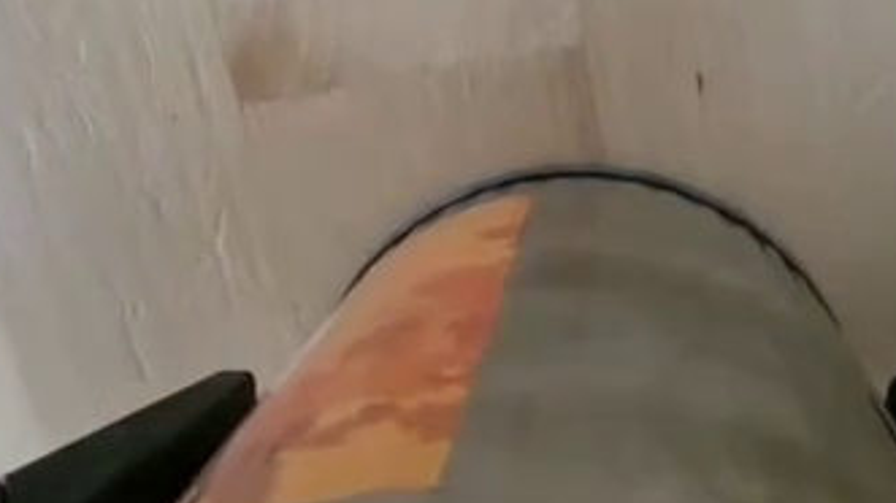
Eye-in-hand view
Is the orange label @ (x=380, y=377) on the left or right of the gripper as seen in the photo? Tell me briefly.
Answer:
Measured against the claw, the orange label @ (x=380, y=377) lies left.
